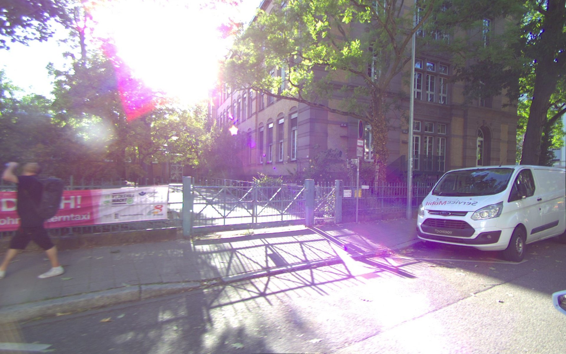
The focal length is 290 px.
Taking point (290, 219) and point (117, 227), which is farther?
point (290, 219)

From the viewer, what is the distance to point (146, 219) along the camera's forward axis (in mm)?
6169

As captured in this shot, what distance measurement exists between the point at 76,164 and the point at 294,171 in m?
11.6

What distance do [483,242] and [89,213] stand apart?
7.69m

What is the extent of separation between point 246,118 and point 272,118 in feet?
24.9

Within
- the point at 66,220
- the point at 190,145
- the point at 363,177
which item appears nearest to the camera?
the point at 66,220

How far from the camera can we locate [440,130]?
22197 mm

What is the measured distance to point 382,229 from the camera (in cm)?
826

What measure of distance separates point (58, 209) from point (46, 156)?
1482 millimetres

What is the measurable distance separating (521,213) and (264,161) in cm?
1923

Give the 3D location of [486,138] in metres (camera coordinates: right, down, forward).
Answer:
(16.12, -3.11, 23.25)

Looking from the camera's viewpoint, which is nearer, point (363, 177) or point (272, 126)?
point (363, 177)

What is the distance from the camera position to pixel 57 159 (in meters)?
5.47

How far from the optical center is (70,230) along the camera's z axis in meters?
5.72

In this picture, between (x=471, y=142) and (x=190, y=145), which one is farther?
(x=190, y=145)

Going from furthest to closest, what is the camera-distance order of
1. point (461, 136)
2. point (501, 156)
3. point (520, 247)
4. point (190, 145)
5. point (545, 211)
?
point (190, 145), point (501, 156), point (461, 136), point (545, 211), point (520, 247)

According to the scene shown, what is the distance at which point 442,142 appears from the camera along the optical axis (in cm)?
2189

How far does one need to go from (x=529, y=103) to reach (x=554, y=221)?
14513 mm

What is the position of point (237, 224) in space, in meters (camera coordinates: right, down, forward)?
(-1.22, 1.12, 7.47)

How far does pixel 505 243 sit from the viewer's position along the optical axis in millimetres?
5758

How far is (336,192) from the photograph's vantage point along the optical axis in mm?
9120

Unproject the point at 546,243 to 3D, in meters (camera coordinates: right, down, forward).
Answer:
(6.65, 1.56, 7.37)

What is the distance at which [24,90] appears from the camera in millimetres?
58942
